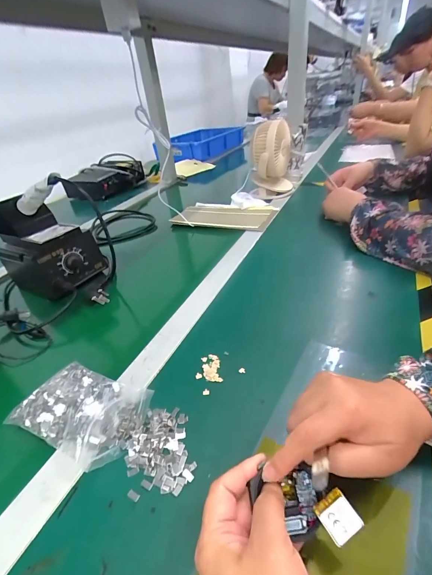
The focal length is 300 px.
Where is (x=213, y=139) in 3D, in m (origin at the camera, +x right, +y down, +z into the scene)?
(-0.012, -0.692, 1.405)

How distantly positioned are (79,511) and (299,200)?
784 millimetres

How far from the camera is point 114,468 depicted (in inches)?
10.59

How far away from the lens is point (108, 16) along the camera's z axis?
0.494 m

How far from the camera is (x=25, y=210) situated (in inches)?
19.73

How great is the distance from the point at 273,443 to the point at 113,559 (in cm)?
15.0

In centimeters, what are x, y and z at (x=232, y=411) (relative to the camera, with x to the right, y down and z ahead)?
(1.8, 13.1, 30.7)

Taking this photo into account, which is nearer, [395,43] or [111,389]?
[111,389]

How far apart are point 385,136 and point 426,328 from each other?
134.6cm

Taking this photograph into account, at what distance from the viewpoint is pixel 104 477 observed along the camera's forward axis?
26.4cm

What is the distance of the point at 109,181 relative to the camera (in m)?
1.014

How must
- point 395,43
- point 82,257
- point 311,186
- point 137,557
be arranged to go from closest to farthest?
point 137,557
point 82,257
point 311,186
point 395,43

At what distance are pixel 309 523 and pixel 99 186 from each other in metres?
1.058

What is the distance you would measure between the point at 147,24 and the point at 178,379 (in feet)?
3.303

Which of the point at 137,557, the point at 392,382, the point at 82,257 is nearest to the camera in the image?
the point at 137,557

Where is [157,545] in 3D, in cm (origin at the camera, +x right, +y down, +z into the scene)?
(-4.4, 19.6, 22.0)

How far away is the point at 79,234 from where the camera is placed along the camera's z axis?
1.739ft

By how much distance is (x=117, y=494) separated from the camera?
25.1 centimetres

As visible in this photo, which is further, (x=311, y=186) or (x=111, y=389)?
(x=311, y=186)

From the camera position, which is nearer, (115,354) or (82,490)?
(82,490)

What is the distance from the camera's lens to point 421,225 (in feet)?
1.541

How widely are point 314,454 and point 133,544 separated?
0.155 metres

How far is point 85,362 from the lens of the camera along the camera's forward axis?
604mm
